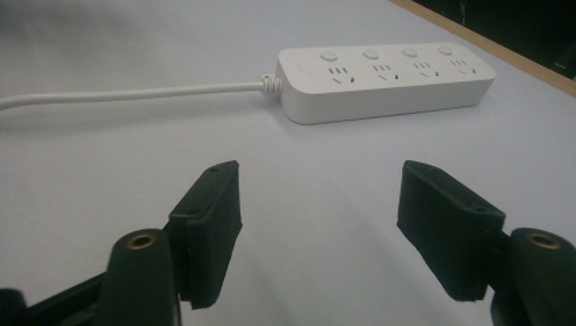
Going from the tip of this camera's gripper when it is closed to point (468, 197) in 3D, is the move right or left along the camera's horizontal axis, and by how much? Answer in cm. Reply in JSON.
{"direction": "right", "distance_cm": 3.7}

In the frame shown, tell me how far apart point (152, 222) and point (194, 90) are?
0.337 feet

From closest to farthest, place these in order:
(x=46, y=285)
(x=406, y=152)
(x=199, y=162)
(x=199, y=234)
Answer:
(x=199, y=234), (x=46, y=285), (x=199, y=162), (x=406, y=152)

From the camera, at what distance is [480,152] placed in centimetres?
24.6

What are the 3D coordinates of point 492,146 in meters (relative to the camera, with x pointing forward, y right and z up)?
(0.254, 0.178, 0.014)

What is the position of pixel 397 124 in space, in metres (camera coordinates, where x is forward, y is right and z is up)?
(0.257, 0.096, 0.033)

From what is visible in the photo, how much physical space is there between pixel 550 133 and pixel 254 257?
30.0cm

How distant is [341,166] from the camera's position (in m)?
0.218

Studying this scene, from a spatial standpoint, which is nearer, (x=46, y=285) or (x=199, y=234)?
(x=199, y=234)

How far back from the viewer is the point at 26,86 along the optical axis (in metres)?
0.232

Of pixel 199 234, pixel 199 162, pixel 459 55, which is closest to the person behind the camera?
pixel 199 234

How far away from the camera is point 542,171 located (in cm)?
24.0

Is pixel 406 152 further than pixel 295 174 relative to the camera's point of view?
Yes

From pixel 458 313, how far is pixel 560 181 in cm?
16.2

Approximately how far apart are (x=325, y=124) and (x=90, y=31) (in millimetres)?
256

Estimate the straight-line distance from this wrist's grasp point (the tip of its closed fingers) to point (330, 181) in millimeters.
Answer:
97

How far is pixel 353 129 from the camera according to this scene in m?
0.245

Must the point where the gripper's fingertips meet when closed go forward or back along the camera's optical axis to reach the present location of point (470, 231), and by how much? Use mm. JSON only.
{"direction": "back", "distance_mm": 44}

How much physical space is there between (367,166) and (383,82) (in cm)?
7.4

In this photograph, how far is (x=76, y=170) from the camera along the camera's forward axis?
7.30 inches

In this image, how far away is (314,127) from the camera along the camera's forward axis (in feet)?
0.794

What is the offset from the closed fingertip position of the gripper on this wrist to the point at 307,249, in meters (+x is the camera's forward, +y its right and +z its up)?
(0.059, 0.003, -0.044)

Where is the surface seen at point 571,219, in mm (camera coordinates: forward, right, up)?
(210, 203, -41)

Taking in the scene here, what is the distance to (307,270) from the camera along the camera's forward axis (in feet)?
0.535

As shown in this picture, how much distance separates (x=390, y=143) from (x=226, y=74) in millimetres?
161

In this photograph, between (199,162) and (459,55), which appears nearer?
(199,162)

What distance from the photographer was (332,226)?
0.183m
